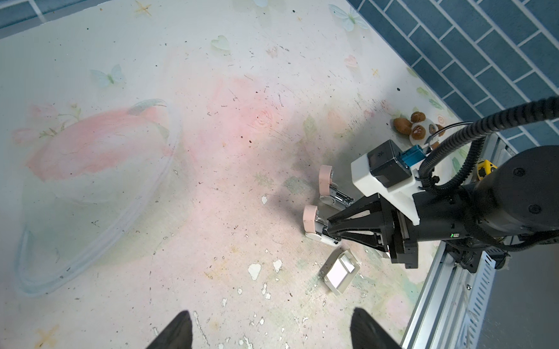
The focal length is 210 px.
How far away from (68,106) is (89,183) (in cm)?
11.0

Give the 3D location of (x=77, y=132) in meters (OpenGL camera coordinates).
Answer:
(-0.272, 0.052, -0.282)

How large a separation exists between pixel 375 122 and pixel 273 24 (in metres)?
0.29

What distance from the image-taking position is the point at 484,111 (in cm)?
61.9

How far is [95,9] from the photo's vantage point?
14.06 inches

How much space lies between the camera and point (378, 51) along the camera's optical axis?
0.58 metres

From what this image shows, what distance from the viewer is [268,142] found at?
37.6 centimetres

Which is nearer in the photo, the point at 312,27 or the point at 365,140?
the point at 365,140

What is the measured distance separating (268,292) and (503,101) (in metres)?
0.72

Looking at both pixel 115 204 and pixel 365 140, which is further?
pixel 365 140

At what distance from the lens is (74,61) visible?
0.32m

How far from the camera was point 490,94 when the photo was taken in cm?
59.4

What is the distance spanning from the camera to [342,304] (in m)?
0.32

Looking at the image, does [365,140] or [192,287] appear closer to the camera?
[192,287]

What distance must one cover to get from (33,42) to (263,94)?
1.096 feet

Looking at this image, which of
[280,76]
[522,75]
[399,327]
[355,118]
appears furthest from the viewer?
[522,75]

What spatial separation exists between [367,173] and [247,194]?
0.18 m

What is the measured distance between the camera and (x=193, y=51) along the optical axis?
39.0cm

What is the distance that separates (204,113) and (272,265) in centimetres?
24.9

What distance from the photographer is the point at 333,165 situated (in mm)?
405

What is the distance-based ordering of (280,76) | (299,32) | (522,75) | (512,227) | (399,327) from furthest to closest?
(522,75), (299,32), (280,76), (399,327), (512,227)

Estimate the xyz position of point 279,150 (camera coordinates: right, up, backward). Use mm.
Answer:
(-2, 36, -377)

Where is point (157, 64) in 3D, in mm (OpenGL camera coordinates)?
(-200, 166, -358)
